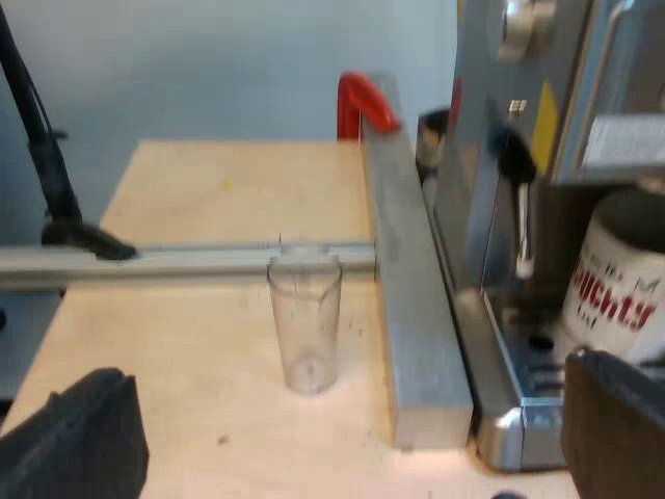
Tell me if the drip tray @ (521, 364) is nearer to the camera than 760mm. (yes/no)
Answer:
yes
Tell me if the red clamp @ (364, 104) is nearer to the camera than 1000mm. (yes/no)
Answer:
yes
Tell me if the spot at (339, 37) is nearer to the camera than 1400mm. (yes/no)
Answer:
yes
Tell me if the cross rail @ (186, 259) is nearer to the camera than 300mm. (yes/no)
Answer:
no
Tell me if the spot at (395, 136) is nearer to the camera than 400mm. (yes/no)
Answer:
no
Tell me if the espresso machine @ (488, 156) is nearer to the camera than 700mm. (yes/no)
Answer:
yes
